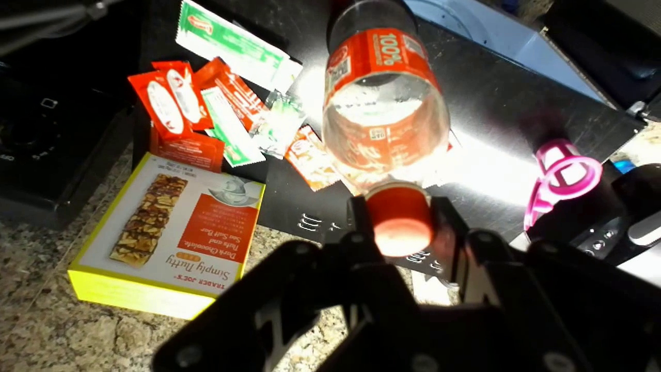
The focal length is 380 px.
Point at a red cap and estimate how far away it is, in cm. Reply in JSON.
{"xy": [398, 207], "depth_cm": 16.0}
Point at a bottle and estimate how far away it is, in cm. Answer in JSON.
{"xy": [386, 117], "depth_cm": 19.1}
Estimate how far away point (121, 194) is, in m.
0.366
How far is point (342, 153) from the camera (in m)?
0.198
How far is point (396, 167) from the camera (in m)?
0.188
